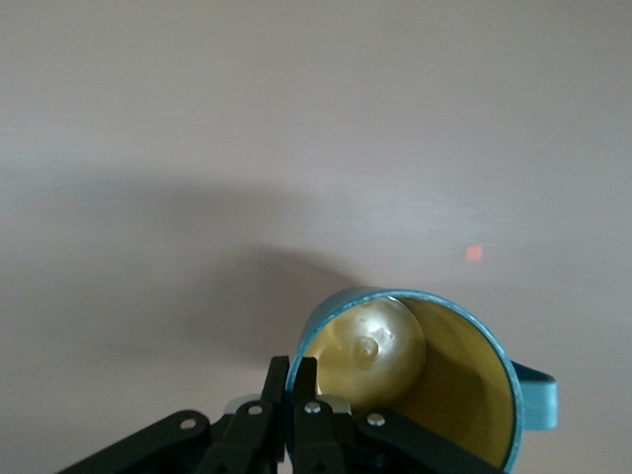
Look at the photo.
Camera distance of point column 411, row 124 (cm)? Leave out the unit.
26.0
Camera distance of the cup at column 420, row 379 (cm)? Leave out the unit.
20.7
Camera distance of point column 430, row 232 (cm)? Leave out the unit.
26.3
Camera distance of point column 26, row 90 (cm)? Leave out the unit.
24.7
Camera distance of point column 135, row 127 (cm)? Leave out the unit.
25.1
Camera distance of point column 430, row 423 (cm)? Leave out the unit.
17.9
